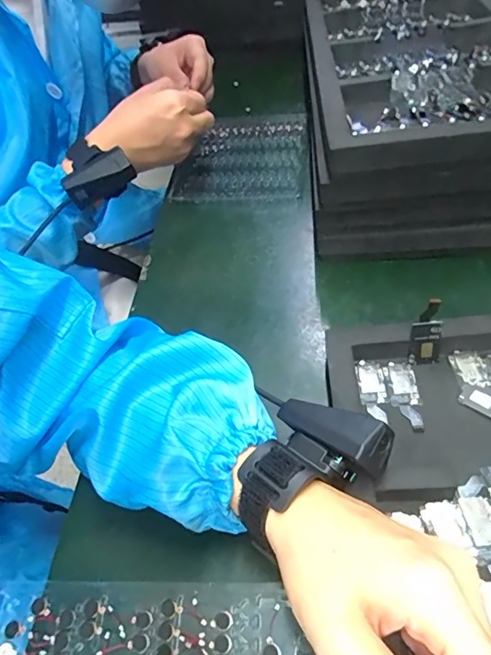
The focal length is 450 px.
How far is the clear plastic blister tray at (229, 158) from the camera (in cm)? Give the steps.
Opposite edges: (172, 171), (306, 169)
Physical size ≈ 18.4 cm
Size in the image = sqrt((306 - 172)^2 + (171 - 169)^2) = 134 px
Depth = focal length * physical size / size in the image = 450 * 18.4 / 134 = 61.8 cm
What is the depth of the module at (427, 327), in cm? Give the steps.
Opposite edges: (429, 299), (423, 364)
Physical size ≈ 5.0 cm
Size in the image = sqrt((429 - 423)^2 + (364 - 299)^2) = 65 px
Depth = focal length * physical size / size in the image = 450 * 5.0 / 65 = 34.6 cm
